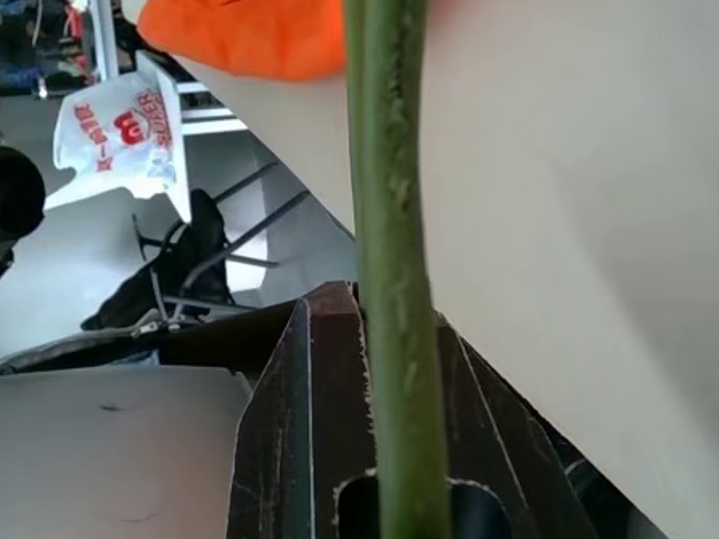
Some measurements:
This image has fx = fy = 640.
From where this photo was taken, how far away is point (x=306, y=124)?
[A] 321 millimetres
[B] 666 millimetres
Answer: [A]
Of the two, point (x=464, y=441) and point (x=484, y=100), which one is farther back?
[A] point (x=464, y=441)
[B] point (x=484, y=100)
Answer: [B]
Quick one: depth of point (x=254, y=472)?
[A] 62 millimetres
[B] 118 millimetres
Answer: [A]
